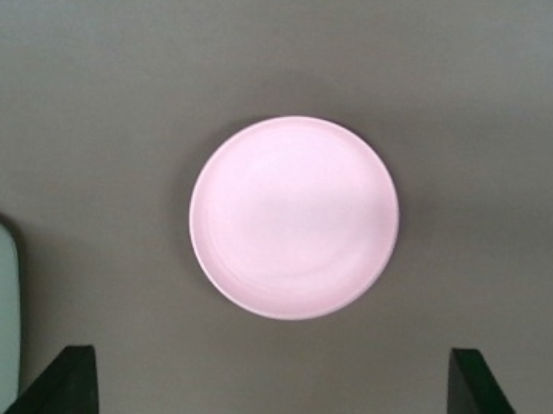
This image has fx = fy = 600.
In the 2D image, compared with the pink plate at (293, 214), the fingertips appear lower.
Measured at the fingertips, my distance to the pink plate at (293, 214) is 16.8 inches.
